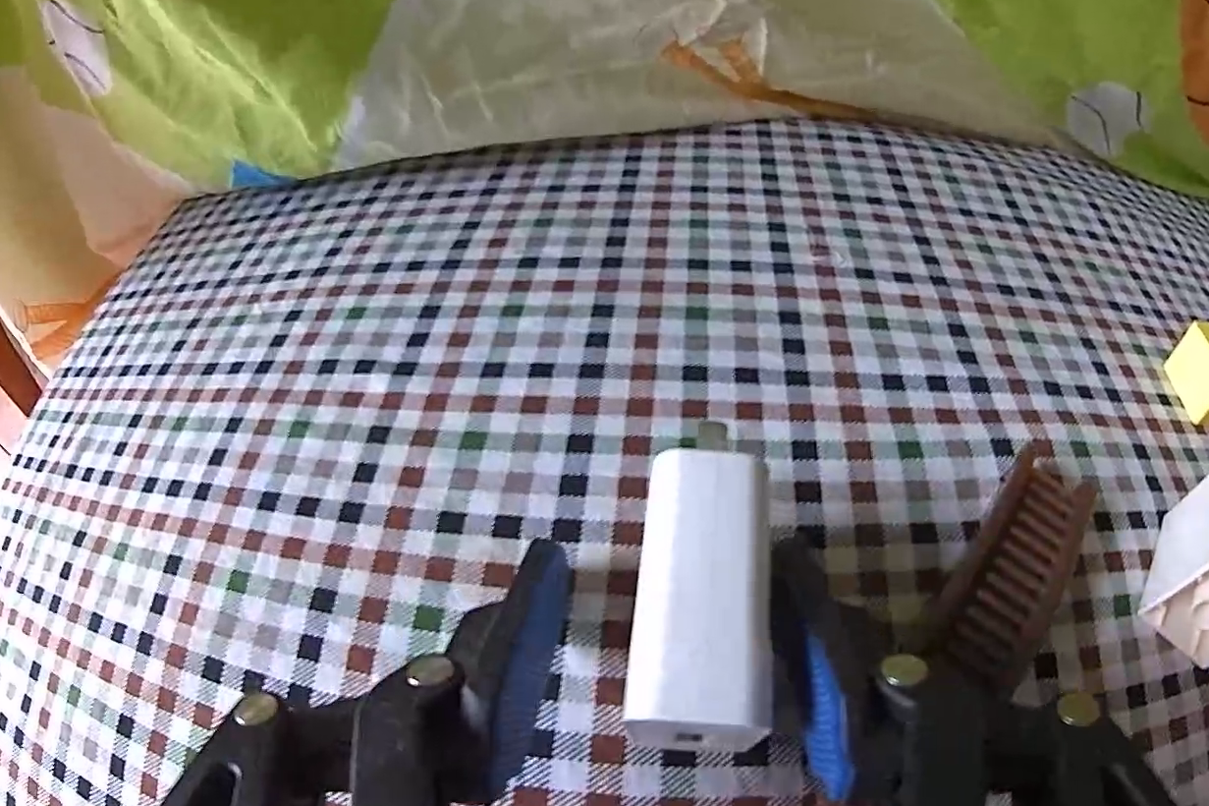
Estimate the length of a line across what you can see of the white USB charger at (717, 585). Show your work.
Actual size ≈ 2.0 cm
Edges: (637, 584), (768, 587)
Size in pixels = √((768 - 637)² + (587 - 584)²) = 131 px
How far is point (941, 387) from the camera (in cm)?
15.9
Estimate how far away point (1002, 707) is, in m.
0.07
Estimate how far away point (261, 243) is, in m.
0.21
